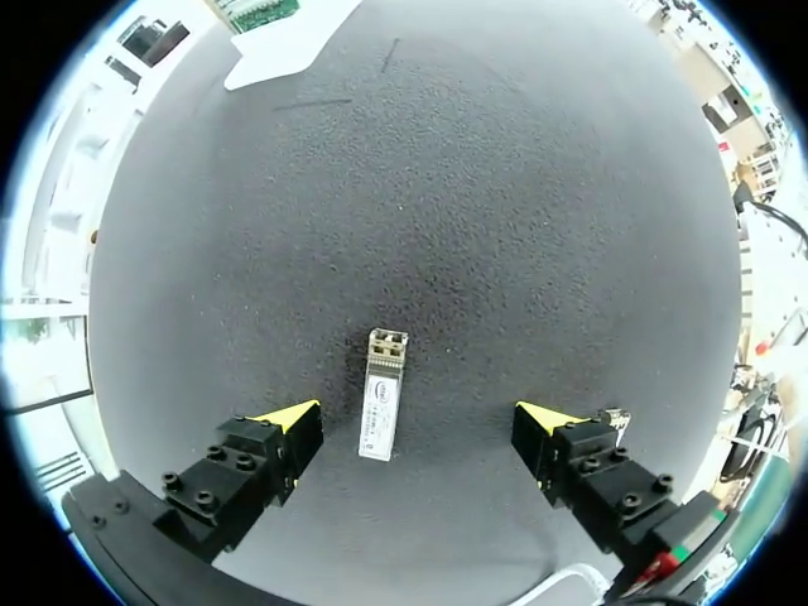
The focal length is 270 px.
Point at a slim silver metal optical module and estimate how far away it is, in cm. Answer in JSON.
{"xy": [385, 344], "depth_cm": 9.7}
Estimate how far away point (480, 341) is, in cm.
10.6
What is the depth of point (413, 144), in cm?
10.7
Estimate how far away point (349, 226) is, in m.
0.108
